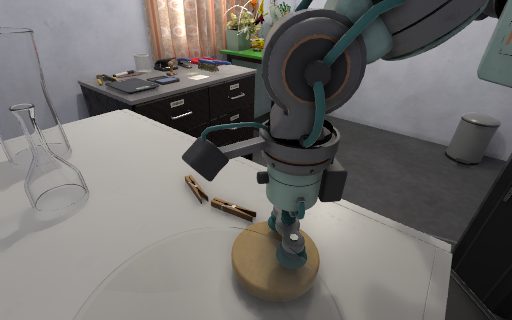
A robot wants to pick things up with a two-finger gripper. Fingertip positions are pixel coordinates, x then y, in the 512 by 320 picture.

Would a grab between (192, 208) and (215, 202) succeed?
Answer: No

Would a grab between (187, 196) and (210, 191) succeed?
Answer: Yes

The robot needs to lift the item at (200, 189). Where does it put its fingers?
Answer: [[185, 193], [206, 186]]

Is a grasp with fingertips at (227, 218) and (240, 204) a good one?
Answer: Yes

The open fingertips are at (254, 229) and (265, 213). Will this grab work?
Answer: No

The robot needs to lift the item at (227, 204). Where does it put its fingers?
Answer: [[226, 218], [239, 203]]

